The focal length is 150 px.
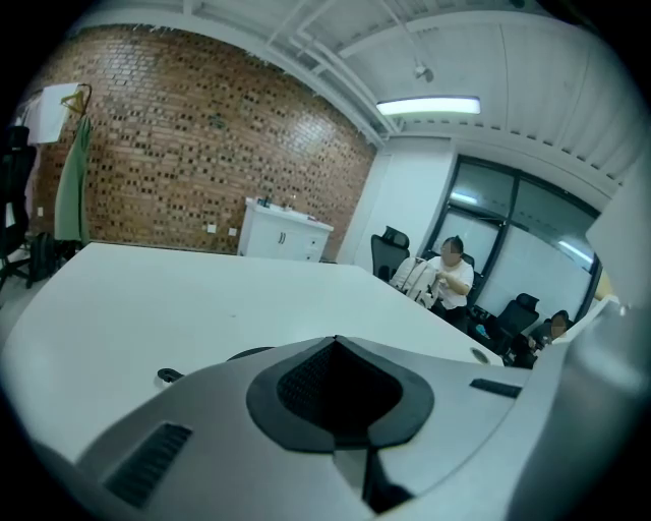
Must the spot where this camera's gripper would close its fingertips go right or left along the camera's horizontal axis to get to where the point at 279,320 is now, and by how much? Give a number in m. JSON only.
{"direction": "left", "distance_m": 0.083}

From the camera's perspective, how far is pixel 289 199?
6.255 ft

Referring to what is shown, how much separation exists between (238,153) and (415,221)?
7.682 feet

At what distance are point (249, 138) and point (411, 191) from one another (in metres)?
2.197

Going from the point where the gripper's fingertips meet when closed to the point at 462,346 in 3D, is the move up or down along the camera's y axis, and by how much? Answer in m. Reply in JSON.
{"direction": "down", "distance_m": 0.158}

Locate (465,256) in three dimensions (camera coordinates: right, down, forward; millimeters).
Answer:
(1617, -42, 1522)

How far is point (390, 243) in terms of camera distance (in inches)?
56.76

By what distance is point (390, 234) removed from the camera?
56.71 inches

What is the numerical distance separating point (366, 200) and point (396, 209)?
0.582m

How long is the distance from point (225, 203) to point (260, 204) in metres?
0.409

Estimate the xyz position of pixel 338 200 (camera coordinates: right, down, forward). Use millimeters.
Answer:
(108, -966, 2403)

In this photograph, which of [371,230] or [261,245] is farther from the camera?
[371,230]

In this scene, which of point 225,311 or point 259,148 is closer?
point 225,311

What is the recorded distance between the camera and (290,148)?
1.598 metres

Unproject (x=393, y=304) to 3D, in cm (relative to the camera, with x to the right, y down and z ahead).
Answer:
(16.7, 12.1, 39.4)

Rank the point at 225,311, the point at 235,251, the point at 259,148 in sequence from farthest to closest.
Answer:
1. the point at 235,251
2. the point at 259,148
3. the point at 225,311

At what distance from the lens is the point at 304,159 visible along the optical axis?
1.773 m

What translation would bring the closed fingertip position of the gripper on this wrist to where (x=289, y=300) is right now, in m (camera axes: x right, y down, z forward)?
(-0.082, 0.017, 0.150)

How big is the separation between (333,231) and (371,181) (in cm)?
112.3

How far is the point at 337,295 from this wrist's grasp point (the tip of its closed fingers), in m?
0.229

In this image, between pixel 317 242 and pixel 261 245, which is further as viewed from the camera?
pixel 317 242

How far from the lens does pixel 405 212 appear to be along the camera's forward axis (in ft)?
6.830

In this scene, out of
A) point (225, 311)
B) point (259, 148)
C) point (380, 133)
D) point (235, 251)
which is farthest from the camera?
point (380, 133)

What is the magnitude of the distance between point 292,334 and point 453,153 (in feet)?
8.947

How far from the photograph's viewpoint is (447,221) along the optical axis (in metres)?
1.917

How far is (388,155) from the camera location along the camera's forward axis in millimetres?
2265

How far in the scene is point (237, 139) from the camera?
3.987ft
